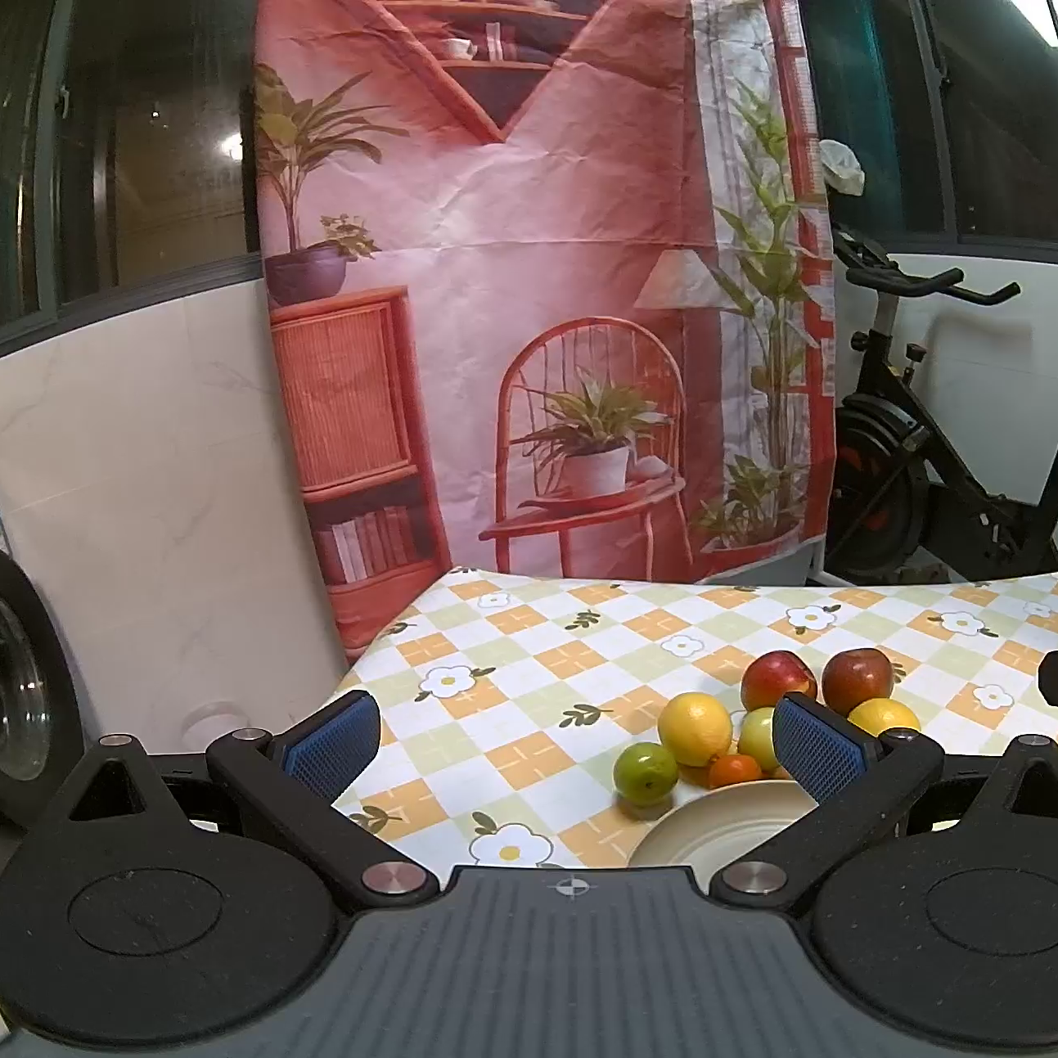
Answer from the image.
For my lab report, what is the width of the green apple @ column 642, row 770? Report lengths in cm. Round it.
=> I'd say 4 centimeters.
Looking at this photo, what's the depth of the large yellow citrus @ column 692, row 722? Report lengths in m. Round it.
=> Somewhere near 0.43 meters.
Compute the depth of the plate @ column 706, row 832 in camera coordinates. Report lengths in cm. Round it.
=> Roughly 37 centimeters from the viewpoint.
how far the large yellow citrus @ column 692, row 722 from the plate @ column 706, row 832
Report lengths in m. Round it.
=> About 0.09 meters apart.
